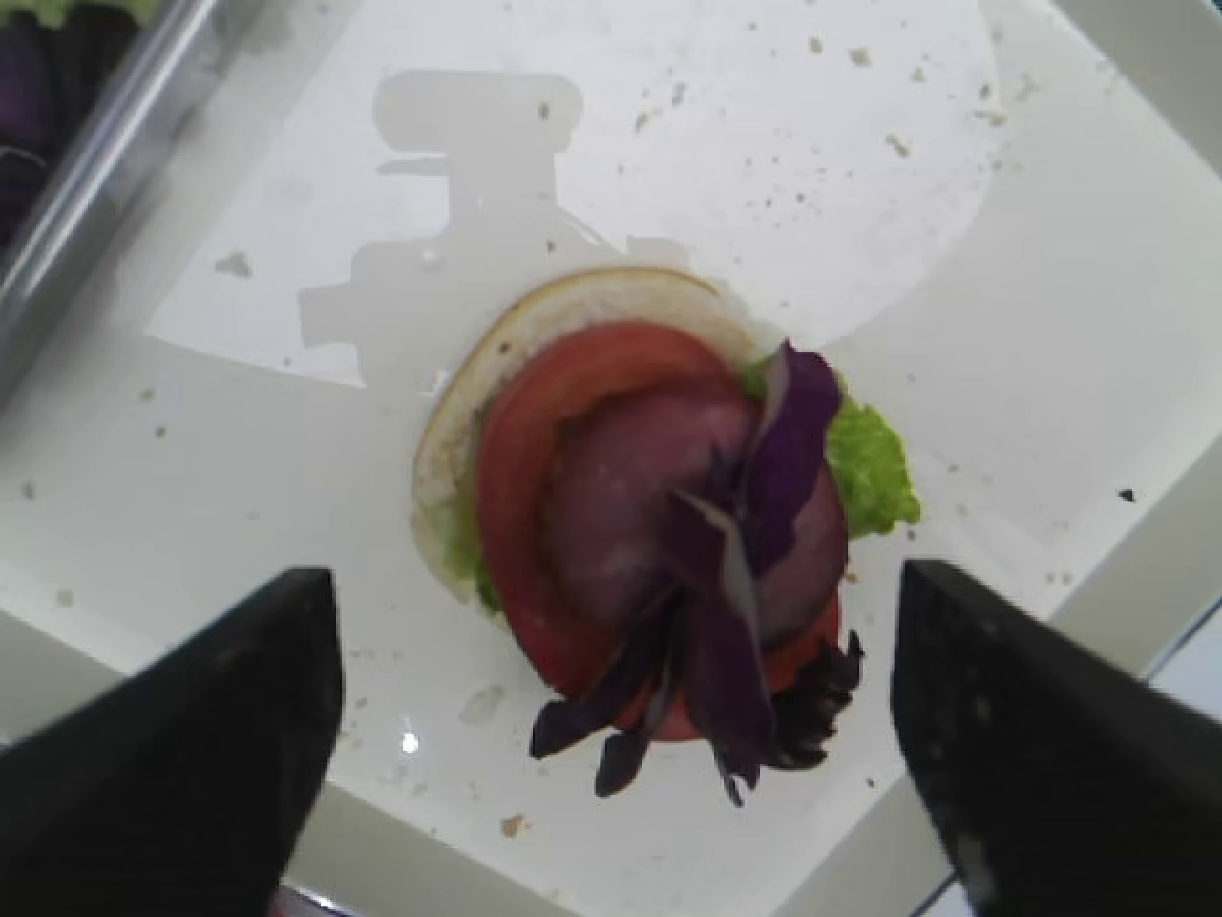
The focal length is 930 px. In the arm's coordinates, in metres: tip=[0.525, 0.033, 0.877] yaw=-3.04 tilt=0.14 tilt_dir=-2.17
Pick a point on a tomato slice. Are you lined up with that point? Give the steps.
Tomato slice: pixel (617, 358)
Going straight down, the gripper lands at: (592, 498)
Offset right in the image ≈ 0.005 m
Offset up in the image ≈ 0.023 m
Image right, in the arm's axes = (cos(yaw), sin(yaw)) = (cos(-3.04), sin(-3.04)) = (-0.995, -0.101)
Image up, in the arm's axes = (-sin(yaw), cos(yaw)) = (0.101, -0.995)
Move = offset right × image right + offset up × image up = 0.005 × (-0.995, -0.101) + 0.023 × (0.101, -0.995) = (-0.003, -0.023) m
Target = tip + move = (0.525, 0.033) + (-0.003, -0.023) = (0.522, 0.010) m
Distance to move = √((-0.003)² + (-0.023)²) = 0.023 m
Lined up (within 0.02 m)? 0.023 ≥ 0.02, so no
